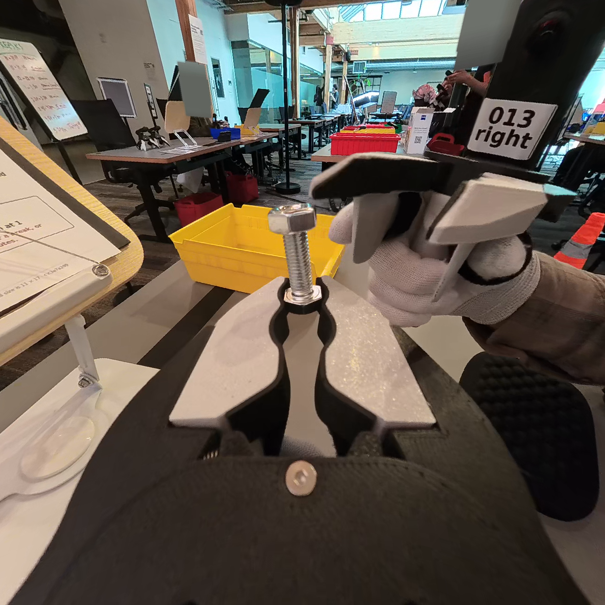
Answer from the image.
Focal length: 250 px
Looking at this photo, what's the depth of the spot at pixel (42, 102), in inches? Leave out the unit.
41.4
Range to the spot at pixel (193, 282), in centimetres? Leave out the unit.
53.4
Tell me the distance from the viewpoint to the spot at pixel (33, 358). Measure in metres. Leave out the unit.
1.312
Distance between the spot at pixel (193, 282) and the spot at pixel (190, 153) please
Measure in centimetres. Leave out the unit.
201.1
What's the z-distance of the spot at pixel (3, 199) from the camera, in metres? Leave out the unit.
0.219
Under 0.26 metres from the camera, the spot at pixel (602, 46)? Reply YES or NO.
YES
